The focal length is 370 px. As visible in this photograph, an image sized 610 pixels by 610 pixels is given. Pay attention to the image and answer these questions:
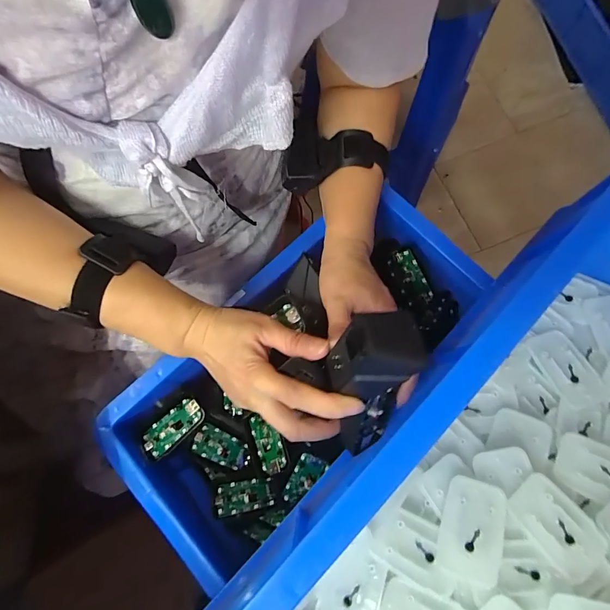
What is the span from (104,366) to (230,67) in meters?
0.35

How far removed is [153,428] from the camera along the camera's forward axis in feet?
1.25

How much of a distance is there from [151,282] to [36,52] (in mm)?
151

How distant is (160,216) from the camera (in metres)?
0.34

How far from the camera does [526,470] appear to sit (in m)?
0.29

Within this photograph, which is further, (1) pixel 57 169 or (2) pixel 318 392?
(1) pixel 57 169

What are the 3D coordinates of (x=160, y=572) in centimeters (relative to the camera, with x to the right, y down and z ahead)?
(-22.5, 41.6, 57.3)

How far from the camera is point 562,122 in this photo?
3.548 feet

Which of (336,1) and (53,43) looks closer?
(53,43)

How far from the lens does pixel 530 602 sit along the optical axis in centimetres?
25.8

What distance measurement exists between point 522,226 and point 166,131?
104.7cm

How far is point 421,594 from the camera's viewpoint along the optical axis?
0.892 feet

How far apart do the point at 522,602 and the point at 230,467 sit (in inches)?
10.81

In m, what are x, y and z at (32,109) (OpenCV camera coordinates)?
(-0.141, -0.102, 0.191)

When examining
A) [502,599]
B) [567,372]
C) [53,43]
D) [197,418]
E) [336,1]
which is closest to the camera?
[53,43]

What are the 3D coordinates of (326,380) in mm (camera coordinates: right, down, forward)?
(15, 53, 256)

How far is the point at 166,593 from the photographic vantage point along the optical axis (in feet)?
1.84

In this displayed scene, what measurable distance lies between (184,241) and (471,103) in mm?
1109

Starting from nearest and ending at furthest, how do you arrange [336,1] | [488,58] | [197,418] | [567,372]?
[336,1]
[567,372]
[197,418]
[488,58]

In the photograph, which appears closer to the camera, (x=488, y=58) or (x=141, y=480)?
(x=141, y=480)

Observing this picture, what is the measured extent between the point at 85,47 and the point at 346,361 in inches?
8.61

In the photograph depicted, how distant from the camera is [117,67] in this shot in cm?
19.9

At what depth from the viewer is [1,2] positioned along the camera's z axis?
0.15 metres
